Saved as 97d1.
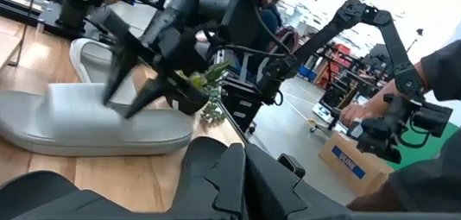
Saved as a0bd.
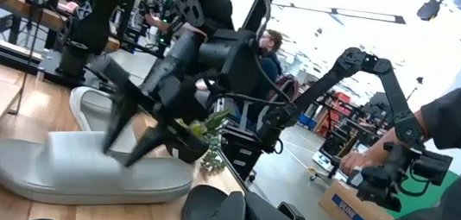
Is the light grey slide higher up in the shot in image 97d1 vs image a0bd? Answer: Yes.
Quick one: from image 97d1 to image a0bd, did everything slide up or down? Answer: Down.
